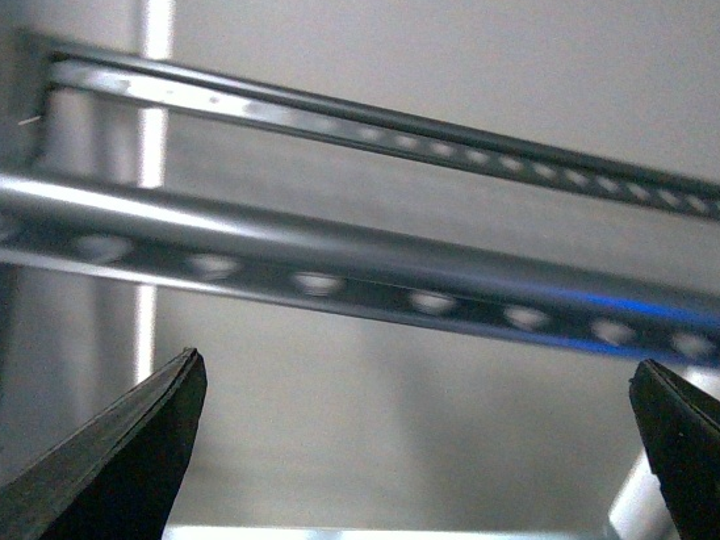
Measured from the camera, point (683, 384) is 8.7cm away.
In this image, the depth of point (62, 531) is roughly 6.1cm.
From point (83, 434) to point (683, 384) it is 9.4cm.
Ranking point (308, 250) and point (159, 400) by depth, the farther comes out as point (308, 250).
